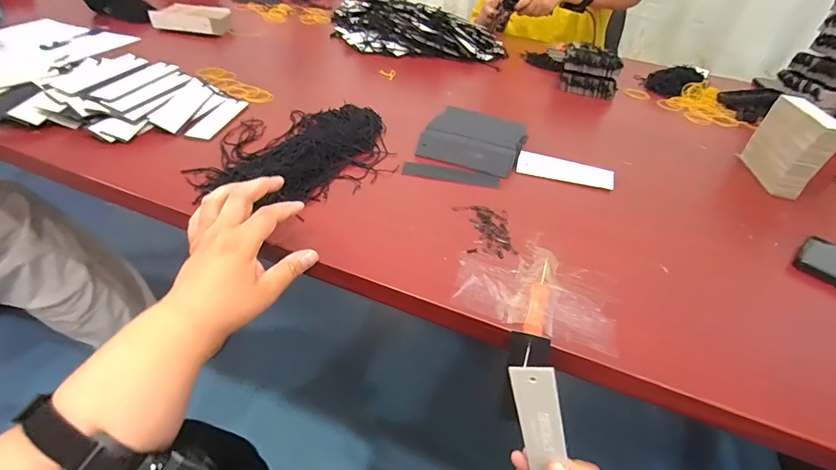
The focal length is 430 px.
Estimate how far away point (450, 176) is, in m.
0.560
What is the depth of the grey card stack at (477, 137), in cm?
61.3
